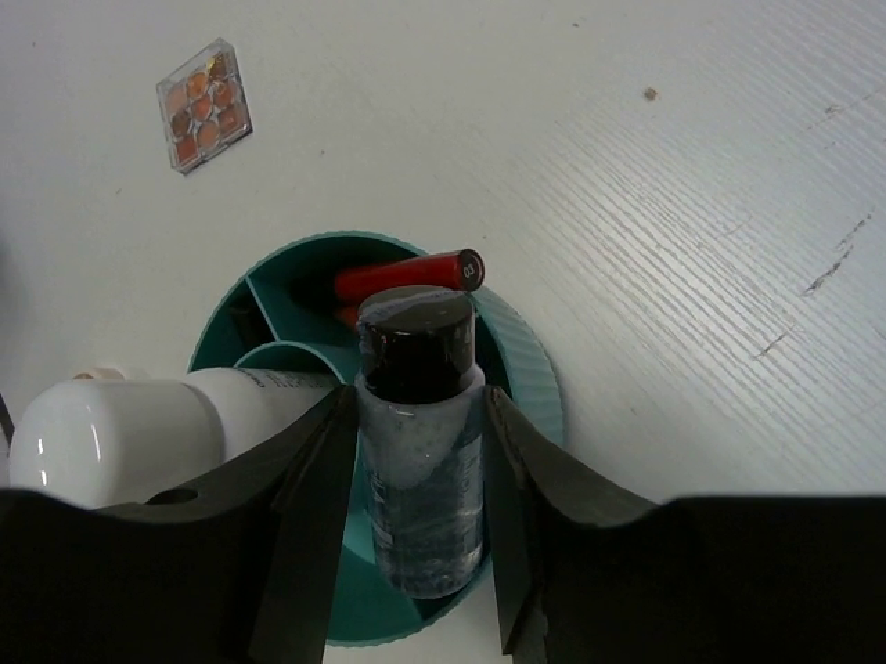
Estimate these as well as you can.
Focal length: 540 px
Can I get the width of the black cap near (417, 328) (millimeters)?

28 mm

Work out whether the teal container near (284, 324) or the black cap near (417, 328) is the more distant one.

the teal container

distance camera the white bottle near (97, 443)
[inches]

4.5 in

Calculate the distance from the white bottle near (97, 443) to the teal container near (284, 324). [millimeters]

103 mm

